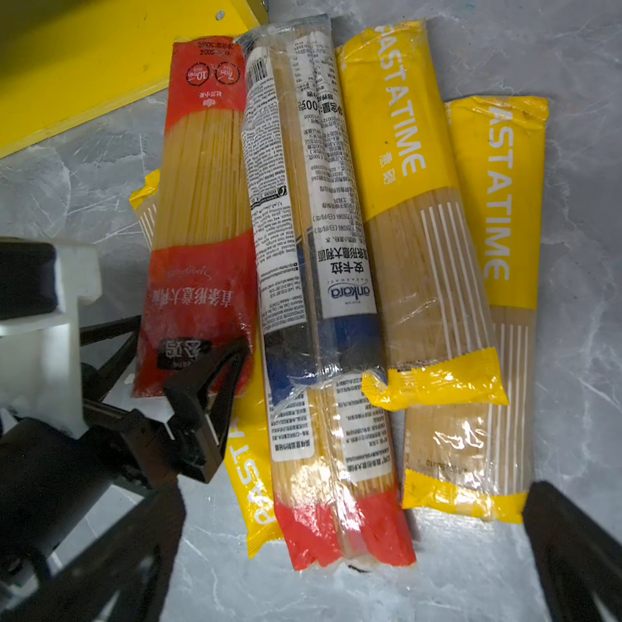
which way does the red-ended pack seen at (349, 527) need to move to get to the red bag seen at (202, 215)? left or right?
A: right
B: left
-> B
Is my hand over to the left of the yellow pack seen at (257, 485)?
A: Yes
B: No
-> B
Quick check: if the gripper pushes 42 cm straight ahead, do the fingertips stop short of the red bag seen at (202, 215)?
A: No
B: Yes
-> A
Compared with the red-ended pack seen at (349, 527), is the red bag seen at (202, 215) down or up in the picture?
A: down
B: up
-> B
